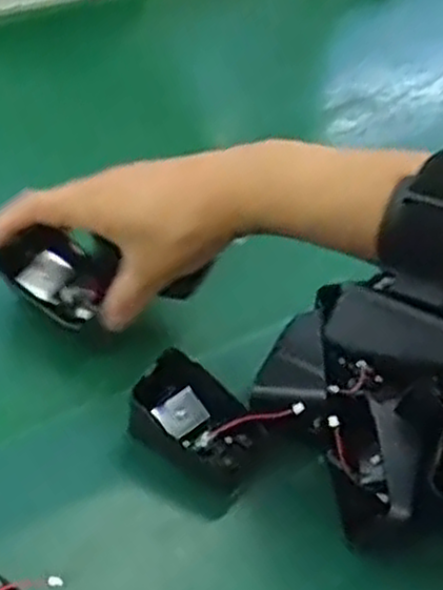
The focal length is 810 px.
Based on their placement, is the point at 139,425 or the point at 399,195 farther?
the point at 139,425

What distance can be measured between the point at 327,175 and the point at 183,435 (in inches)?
5.84

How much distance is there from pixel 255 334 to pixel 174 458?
0.127 m

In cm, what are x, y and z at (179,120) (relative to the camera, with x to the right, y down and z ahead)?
(-6.3, -24.9, 118.6)

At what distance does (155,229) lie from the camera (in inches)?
16.52

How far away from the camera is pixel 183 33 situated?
1114mm

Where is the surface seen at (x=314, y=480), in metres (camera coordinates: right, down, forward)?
(0.048, 0.097, 0.426)

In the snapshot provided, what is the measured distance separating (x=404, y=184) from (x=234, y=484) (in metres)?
0.167

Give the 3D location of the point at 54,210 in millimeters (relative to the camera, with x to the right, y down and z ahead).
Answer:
(-90, -45, 434)

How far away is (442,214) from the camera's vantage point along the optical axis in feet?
1.137

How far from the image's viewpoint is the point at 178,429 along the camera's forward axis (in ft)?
1.360

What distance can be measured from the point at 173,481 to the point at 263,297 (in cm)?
13.8

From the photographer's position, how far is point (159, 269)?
17.02 inches

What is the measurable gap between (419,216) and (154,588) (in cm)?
20.6

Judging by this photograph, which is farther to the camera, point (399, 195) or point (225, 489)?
point (225, 489)

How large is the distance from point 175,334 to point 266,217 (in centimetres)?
16.7

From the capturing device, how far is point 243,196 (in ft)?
1.290

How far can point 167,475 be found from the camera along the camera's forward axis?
0.416m

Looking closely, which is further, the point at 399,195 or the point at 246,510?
the point at 246,510

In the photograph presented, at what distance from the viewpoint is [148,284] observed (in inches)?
17.30

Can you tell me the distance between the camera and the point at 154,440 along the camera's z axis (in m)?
0.411
